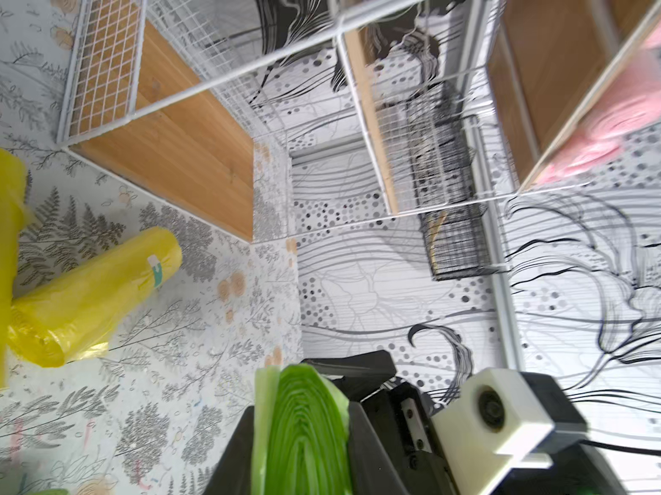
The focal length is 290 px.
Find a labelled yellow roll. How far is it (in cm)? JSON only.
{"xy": [67, 317], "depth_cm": 18.8}
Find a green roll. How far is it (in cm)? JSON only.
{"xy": [300, 469], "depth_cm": 6.5}
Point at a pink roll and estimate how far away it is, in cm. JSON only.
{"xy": [616, 106], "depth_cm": 22.3}
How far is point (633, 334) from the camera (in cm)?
53.1
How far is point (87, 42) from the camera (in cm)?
26.3
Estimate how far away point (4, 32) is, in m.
0.211
